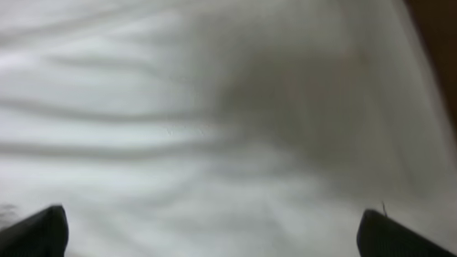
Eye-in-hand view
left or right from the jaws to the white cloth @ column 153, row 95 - left
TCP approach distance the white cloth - 12.9 cm
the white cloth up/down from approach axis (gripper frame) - 0.1 cm up
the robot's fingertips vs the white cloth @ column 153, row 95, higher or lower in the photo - lower
